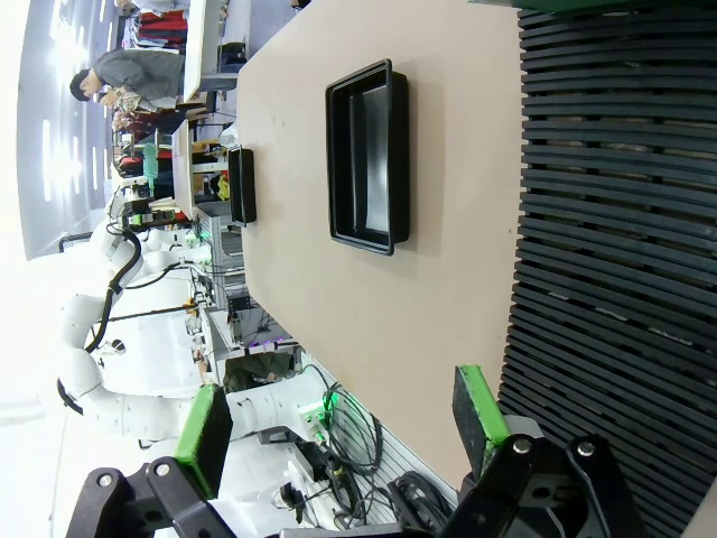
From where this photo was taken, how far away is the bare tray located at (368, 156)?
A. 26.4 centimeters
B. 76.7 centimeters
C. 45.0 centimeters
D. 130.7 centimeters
C.
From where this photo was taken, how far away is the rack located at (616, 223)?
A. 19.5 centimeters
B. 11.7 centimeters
A.
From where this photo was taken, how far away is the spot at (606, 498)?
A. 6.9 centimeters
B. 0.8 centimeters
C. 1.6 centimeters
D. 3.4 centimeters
A.
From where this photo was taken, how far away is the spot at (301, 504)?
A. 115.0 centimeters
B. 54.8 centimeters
A.
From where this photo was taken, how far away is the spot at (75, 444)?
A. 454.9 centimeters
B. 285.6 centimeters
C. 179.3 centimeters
B.
